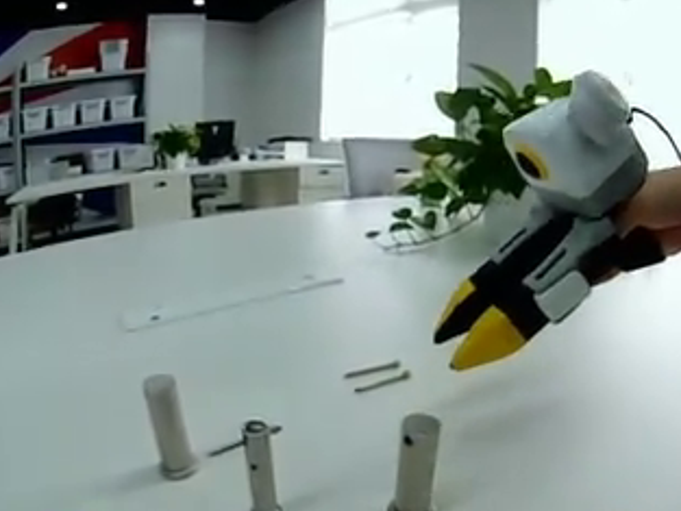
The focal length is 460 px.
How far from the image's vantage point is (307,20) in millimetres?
4680

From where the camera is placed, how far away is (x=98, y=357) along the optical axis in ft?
1.326

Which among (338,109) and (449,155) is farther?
(338,109)

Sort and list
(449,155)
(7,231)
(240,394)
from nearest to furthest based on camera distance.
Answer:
(240,394) < (449,155) < (7,231)

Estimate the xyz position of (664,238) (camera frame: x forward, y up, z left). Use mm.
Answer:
(246, 20, -209)

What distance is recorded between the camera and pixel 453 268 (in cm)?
70.5

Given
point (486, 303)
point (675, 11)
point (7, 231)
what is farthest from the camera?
point (7, 231)

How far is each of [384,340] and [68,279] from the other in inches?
20.78

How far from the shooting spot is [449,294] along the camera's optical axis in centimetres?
59.0

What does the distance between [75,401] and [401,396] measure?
0.900ft

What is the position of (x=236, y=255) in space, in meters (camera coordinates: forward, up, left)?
(0.763, 0.003, 0.175)

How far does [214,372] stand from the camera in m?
0.383

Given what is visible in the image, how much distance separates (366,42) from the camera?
155.53 inches

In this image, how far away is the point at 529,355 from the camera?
0.422m

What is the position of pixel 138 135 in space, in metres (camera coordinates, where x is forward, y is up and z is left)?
(4.862, 1.450, 2.308)

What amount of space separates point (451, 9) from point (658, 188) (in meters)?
3.466

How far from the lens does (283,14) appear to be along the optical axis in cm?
506.6

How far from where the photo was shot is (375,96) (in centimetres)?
393.9

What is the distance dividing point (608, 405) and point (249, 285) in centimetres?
45.6

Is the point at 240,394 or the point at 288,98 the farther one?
the point at 288,98

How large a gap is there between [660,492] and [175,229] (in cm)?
99.8

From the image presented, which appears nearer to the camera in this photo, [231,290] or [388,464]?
[388,464]

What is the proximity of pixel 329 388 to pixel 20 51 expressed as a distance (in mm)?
5873
